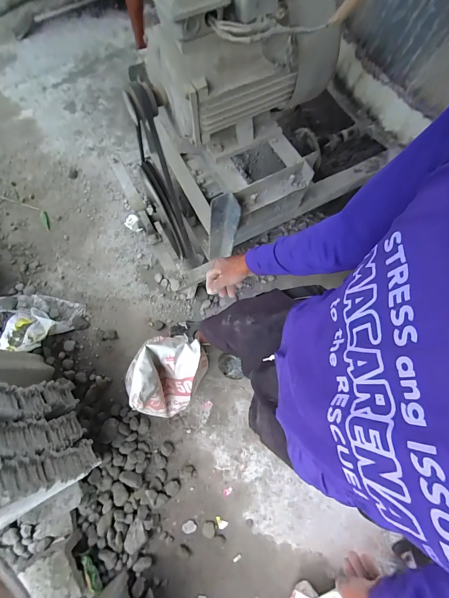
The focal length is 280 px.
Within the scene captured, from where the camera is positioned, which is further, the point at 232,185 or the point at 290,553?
the point at 290,553

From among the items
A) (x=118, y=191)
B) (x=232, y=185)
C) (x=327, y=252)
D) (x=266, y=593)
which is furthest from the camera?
(x=118, y=191)

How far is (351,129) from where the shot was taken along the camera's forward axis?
1267 millimetres

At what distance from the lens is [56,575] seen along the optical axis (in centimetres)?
105.9

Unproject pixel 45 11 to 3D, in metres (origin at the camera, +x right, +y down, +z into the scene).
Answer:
(-1.204, -1.948, 1.819)

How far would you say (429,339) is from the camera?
0.194 metres

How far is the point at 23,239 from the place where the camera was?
144.6 centimetres

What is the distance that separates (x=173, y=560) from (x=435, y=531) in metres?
1.376

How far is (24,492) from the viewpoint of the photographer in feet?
2.281

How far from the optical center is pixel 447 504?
179 millimetres

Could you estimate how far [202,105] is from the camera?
595mm

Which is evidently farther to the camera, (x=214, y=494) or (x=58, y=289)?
(x=58, y=289)

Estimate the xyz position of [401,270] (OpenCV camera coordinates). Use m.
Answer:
(0.146, -0.024, 0.227)

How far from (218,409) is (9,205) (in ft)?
4.954

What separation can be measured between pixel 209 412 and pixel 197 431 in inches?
3.76

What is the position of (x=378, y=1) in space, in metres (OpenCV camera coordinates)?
(0.460, -0.886, 0.788)

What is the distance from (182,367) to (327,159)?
1.431m

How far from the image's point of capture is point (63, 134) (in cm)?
164.5

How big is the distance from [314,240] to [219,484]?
3.987ft

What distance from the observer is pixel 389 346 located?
0.742 ft

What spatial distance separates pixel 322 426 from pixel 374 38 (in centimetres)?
118.5

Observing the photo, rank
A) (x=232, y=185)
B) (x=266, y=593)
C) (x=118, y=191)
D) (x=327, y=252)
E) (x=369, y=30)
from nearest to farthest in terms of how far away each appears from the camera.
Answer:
(x=327, y=252) → (x=232, y=185) → (x=369, y=30) → (x=266, y=593) → (x=118, y=191)

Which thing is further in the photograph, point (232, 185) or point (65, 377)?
point (65, 377)
